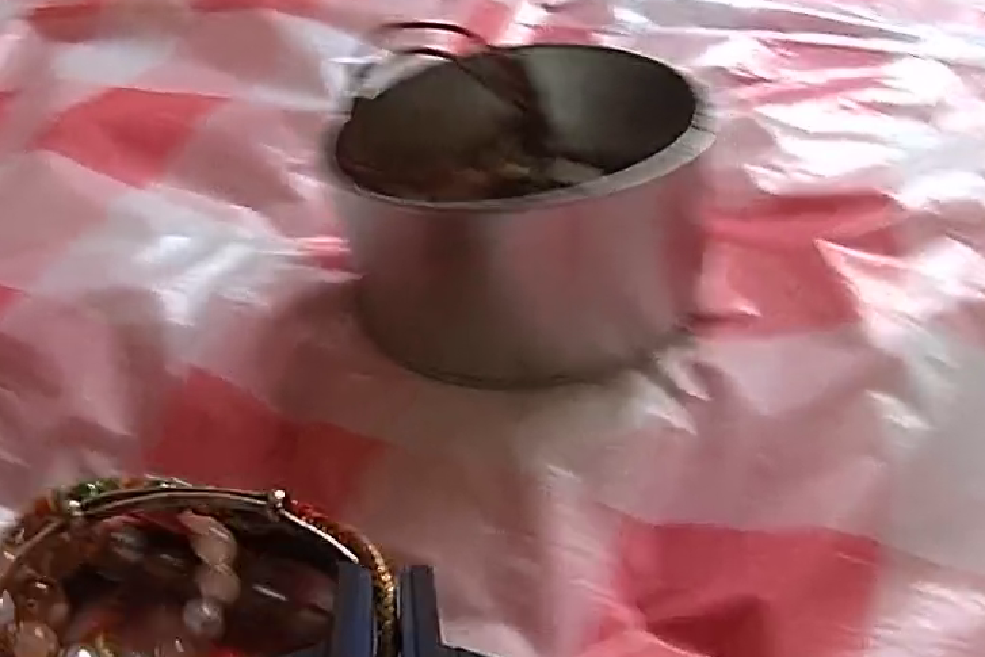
Distance of the metal tin @ [552, 285] from the lens? (in m) Just the number.
Answer: 0.174
Do you know how wide the metal tin @ [552, 285] is? (in m) Just the number.
Answer: 0.082
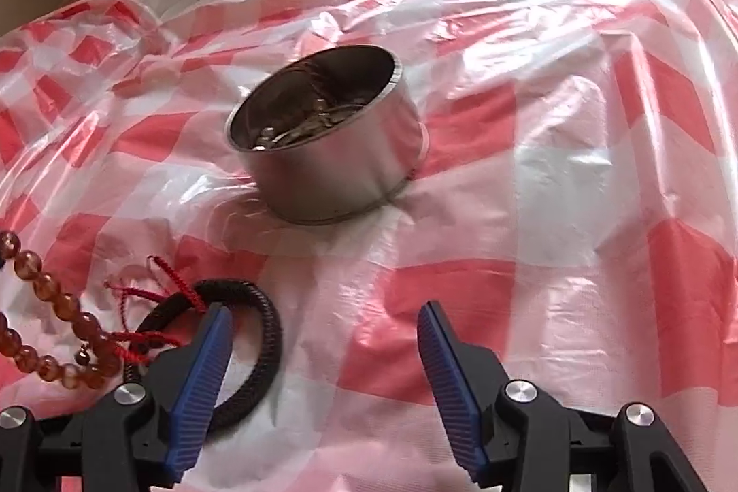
Distance of the metal tin @ [328, 135] from the lens? (in m) Just the number.
Answer: 0.174
